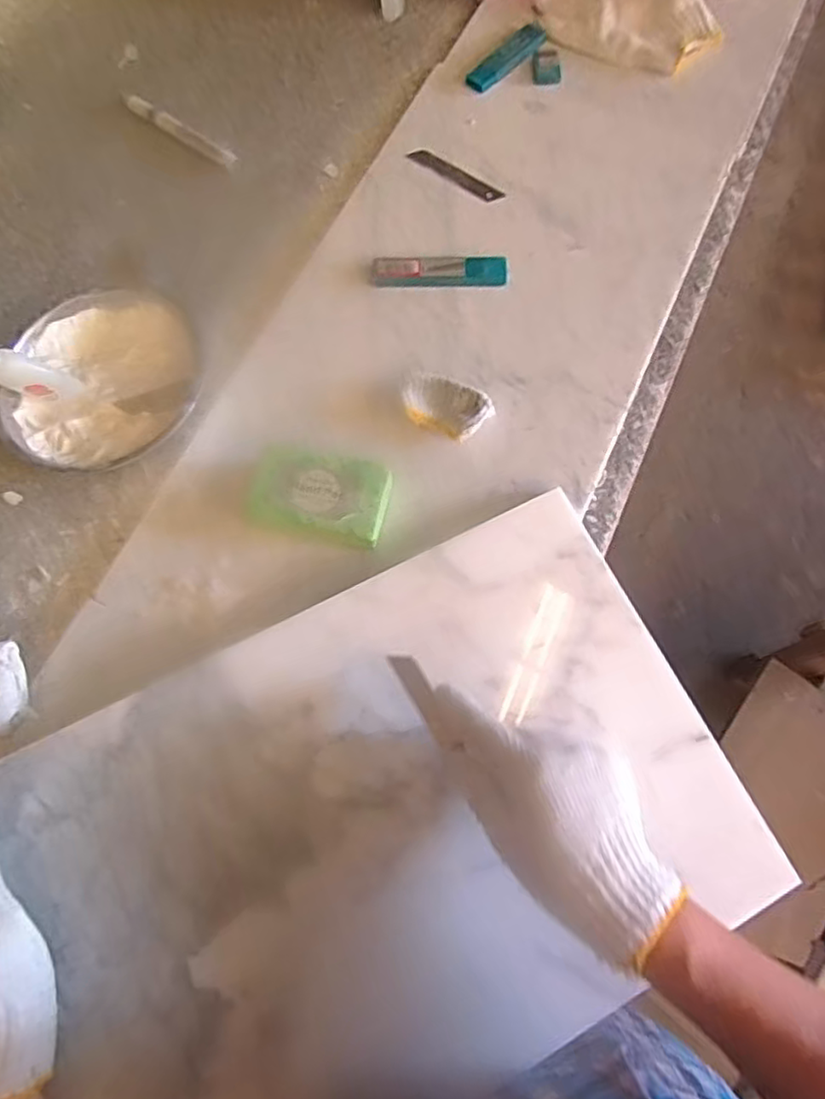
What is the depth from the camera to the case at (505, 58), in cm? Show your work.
Opposite edges: (467, 87), (543, 29)
Physical size across the line of sight ≈ 9.3 cm
Size in pixels = √((543 − 467)² + (87 − 29)²) = 96 px
Focal length ≈ 660 px
Depth = focal length × physical size / size in pixels = 660 × 9.3 / 96 = 63.9 cm
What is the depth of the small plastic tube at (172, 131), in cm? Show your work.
Opposite edges: (122, 97), (234, 165)
Physical size across the line of sight ≈ 12.7 cm
Size in pixels = √((234 − 122)² + (165 − 97)²) = 131 px
Depth = focal length × physical size / size in pixels = 660 × 12.7 / 131 = 64.0 cm
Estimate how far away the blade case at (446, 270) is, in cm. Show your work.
Opposite edges: (369, 271), (509, 271)
Physical size across the line of sight ≈ 11.9 cm
Size in pixels = 509 − 369 = 140 px
Depth = focal length × physical size / size in pixels = 660 × 11.9 / 140 = 56.1 cm
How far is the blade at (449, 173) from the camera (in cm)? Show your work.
Opposite edges: (411, 152), (499, 200)
Physical size across the line of sight ≈ 9.2 cm
Size in pixels = √((499 − 411)² + (200 − 152)²) = 100 px
Depth = focal length × physical size / size in pixels = 660 × 9.2 / 100 = 60.7 cm
